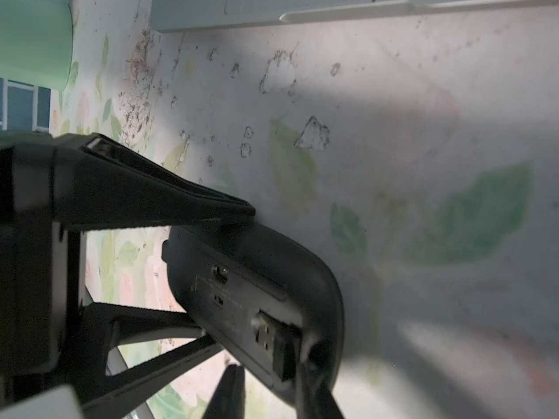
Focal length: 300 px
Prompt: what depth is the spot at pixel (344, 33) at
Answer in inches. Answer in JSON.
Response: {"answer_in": 4.5}

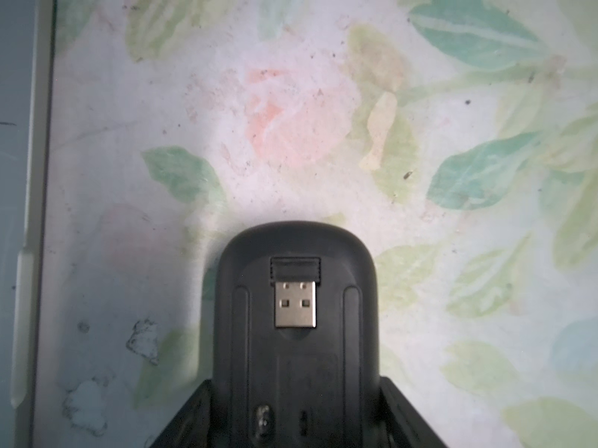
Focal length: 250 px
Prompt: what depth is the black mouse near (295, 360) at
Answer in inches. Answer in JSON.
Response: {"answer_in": 2.8}

